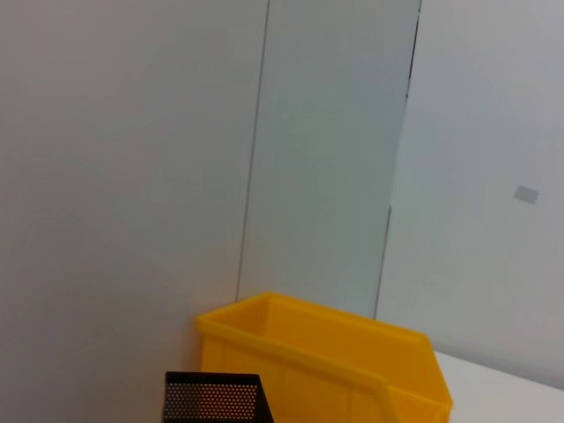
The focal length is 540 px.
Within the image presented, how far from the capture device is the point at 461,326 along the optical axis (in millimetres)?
852

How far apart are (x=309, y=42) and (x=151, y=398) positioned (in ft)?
1.34

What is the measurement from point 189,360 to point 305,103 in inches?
12.21

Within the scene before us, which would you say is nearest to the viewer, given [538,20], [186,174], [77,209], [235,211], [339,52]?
[77,209]

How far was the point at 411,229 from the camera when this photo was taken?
88.1 centimetres

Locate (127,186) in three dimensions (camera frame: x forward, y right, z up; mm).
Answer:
(421, -116, 22)

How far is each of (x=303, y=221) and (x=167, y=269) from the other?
233 mm

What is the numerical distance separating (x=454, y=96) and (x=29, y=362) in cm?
70.6

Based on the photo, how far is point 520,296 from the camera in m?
0.81

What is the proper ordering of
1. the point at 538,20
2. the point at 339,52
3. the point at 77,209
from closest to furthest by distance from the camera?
the point at 77,209 < the point at 339,52 < the point at 538,20

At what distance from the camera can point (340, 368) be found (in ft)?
1.41

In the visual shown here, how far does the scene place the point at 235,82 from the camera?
1.673ft

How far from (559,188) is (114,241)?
0.65 m

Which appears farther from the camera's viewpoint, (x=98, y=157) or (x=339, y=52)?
(x=339, y=52)

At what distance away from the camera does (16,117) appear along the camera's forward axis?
1.117ft

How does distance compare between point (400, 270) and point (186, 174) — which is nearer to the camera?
point (186, 174)

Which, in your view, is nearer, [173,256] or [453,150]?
[173,256]

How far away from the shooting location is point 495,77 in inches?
32.02

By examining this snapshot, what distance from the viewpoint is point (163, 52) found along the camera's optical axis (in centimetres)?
43.0

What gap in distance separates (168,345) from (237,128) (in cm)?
21.4

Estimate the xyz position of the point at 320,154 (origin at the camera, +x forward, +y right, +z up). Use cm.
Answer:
(66.9, 5.5, 7.4)

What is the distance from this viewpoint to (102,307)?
421 mm

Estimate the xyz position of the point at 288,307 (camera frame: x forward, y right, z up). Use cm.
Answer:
(59.9, 1.4, -10.4)
